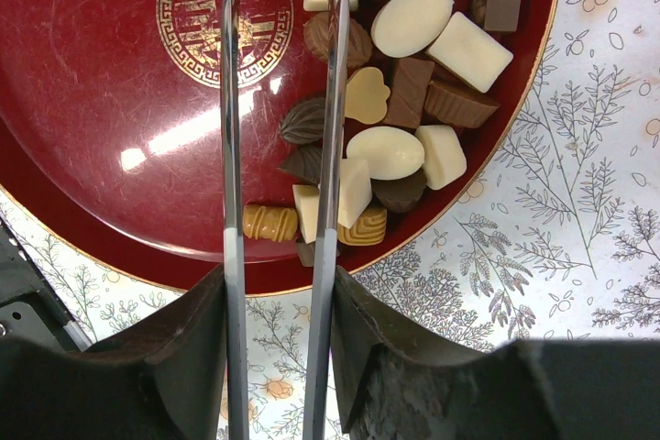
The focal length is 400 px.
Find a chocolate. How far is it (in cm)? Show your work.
Pixel: (459, 105)
Opposite edges: (426, 97), (492, 113)
Size in pixels = sqrt((492 - 426)**2 + (113 - 97)**2) = 68 px
True size ~ 3.3 cm
Depth = focal length * true size / size in pixels = 400 * 3.3 / 68 = 19.4 cm
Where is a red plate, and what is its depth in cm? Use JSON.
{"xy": [76, 80], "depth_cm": 21.6}
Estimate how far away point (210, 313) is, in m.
0.101
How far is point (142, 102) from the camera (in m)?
0.219
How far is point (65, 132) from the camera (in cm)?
22.7
